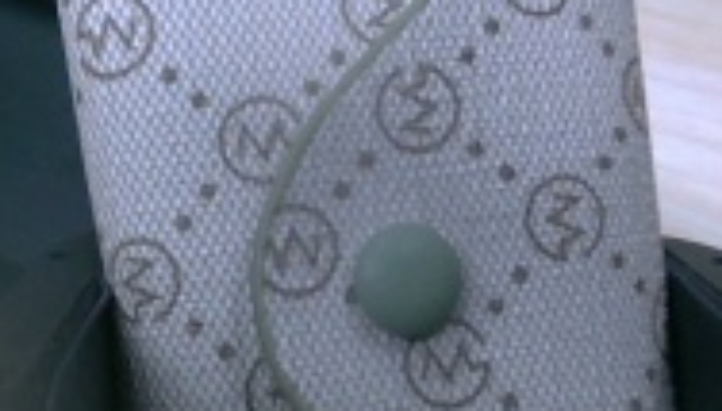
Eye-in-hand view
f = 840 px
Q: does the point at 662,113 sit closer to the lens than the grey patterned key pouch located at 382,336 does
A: no
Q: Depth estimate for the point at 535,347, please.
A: I'd estimate 8 centimeters.
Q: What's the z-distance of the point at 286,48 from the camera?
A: That's 8 centimeters.
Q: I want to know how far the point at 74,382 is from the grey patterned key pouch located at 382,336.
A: Approximately 3 centimeters.
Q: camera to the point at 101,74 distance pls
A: Close to 8 centimeters.
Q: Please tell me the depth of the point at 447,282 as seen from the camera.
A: I'd say 8 centimeters.
